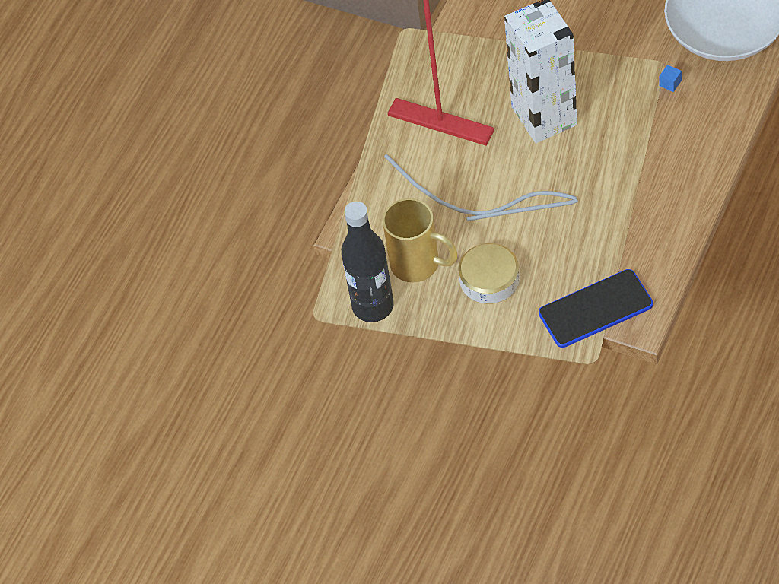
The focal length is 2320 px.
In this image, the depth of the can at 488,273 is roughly 11 ft.
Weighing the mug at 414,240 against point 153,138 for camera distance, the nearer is the mug at 414,240.
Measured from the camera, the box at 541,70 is 11 ft away.
